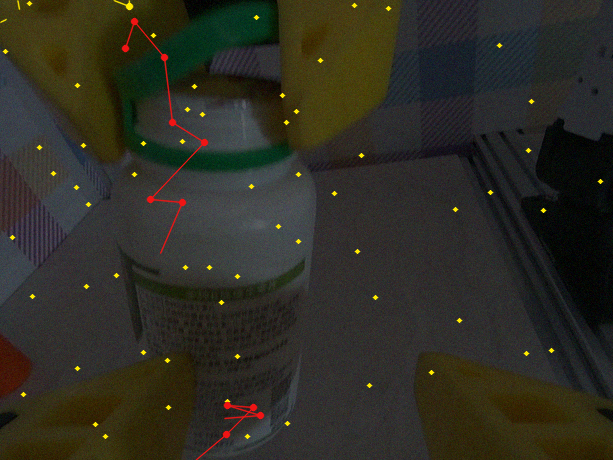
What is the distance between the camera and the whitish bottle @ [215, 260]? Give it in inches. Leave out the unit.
3.0
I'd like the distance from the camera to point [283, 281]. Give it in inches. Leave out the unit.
3.4
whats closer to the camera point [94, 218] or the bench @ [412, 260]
bench @ [412, 260]
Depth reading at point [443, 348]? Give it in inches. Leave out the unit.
14.1
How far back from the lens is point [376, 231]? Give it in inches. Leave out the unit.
20.3
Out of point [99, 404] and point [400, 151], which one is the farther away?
point [400, 151]
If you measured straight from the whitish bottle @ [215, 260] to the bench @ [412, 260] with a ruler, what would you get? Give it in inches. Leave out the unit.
16.3
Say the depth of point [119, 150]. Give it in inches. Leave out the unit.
3.1
